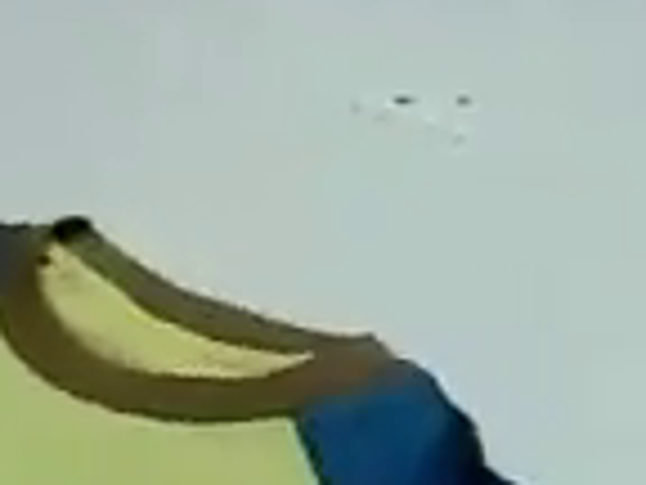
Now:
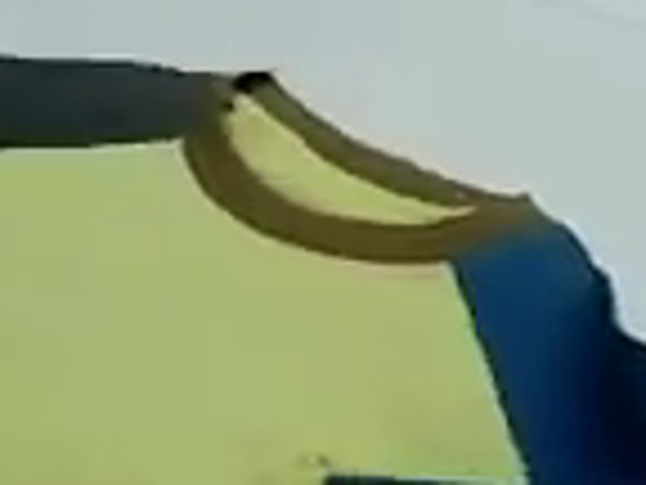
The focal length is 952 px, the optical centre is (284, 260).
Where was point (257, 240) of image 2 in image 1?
[73, 403]
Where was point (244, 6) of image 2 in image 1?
[72, 146]
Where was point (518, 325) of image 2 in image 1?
[372, 480]
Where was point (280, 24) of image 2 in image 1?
[108, 163]
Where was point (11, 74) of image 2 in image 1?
out of view
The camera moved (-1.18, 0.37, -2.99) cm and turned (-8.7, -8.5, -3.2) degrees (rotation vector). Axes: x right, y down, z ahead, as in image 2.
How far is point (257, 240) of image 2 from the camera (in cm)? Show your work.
Match in image 1: (73, 403)
Lens distortion: small
Without the rotation = (73, 403) rotated by (8.7, 8.5, 3.2) degrees = (216, 248)
Parallax in x = 216 - 257 = -41 px
Pixels from centre = 216 - 284 = -68 px
Depth = (focal length · move right - pixels from centre · move ahead) / parallax = (952 · (-1.18) - (-68) · (-2.99)) / (-41) = (-1123.36 - 203.32) / (-41) = -1326.68 / (-41) = 32.4 cm
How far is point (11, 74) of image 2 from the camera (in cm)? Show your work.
Match in image 1: out of view, so can't triangulate
Depth ≈ 39.5 cm
